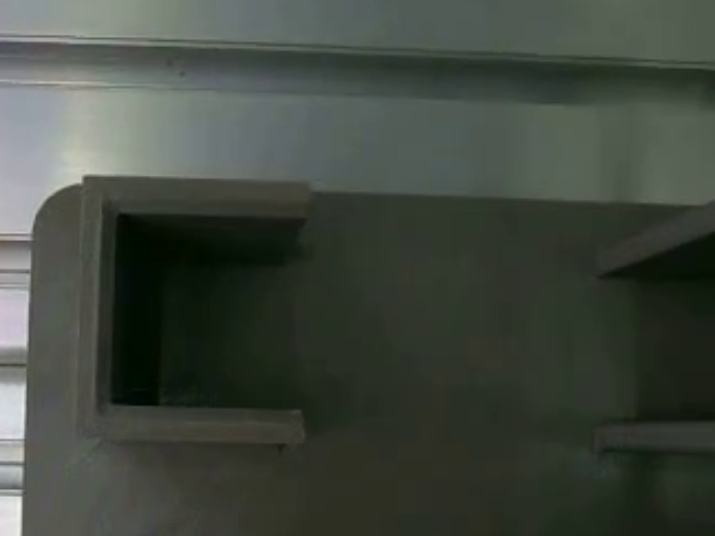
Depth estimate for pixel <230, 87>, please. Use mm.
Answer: About 179 millimetres.
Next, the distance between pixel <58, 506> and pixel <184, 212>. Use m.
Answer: Somewhere around 0.063 metres.
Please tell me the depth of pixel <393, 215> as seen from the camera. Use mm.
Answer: Approximately 173 millimetres.
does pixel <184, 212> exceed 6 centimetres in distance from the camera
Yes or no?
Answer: yes
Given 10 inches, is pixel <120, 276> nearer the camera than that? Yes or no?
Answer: yes
